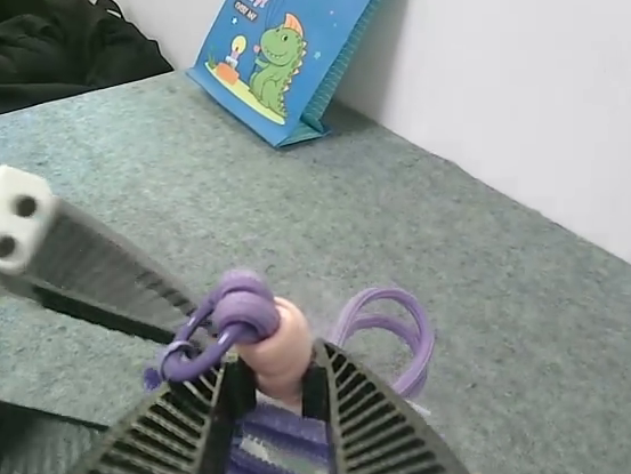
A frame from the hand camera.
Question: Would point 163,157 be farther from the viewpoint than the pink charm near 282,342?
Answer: Yes.

